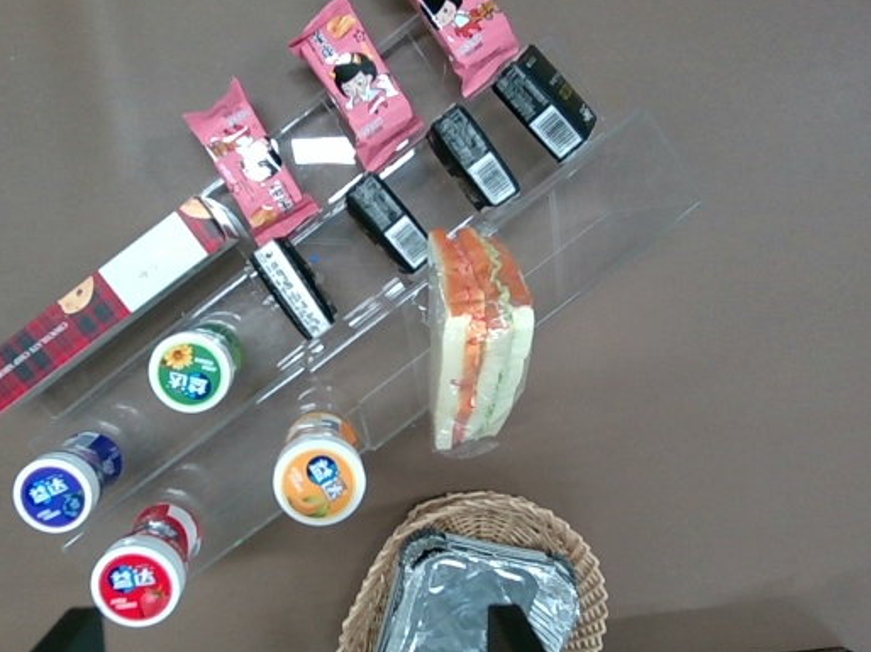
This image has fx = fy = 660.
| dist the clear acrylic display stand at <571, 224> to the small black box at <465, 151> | 8 inches. |
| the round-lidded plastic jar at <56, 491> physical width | 2 inches. |
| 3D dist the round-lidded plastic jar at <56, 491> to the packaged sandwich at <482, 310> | 12 inches. |
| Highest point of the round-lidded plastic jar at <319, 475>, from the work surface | 9 inches. |
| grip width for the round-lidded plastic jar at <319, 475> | 2 inches. |
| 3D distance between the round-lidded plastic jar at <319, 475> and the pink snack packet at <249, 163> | 11 inches. |
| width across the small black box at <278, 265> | 1 inch. |
